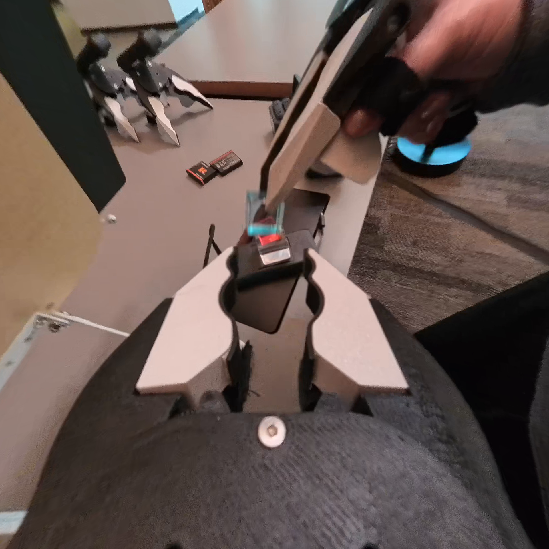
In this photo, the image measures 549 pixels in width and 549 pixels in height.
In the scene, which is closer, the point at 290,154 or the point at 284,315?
the point at 290,154

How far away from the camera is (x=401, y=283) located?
102.7 centimetres

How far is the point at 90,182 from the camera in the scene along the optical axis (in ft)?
0.692

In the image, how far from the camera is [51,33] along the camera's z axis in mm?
141

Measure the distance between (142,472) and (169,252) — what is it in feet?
1.254

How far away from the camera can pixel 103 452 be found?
0.050 meters

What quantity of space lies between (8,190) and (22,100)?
0.054 meters

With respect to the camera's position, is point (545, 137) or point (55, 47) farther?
point (545, 137)

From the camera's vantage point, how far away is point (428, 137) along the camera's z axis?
16.0cm

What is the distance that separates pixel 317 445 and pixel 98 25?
5.847 m

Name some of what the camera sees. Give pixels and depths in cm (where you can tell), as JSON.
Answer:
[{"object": "black block", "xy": [267, 267], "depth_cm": 32.0}, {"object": "red-filled clear cube", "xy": [272, 248]}]

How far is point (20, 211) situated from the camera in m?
0.154

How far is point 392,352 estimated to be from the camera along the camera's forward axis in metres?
0.072

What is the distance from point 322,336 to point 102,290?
413 millimetres

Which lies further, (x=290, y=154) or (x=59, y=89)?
(x=59, y=89)

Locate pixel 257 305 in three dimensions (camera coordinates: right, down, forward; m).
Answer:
(-0.024, 0.043, 0.319)

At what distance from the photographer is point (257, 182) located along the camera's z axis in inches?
17.23

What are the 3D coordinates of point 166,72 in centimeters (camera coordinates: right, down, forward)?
(-24.1, -45.0, 51.4)
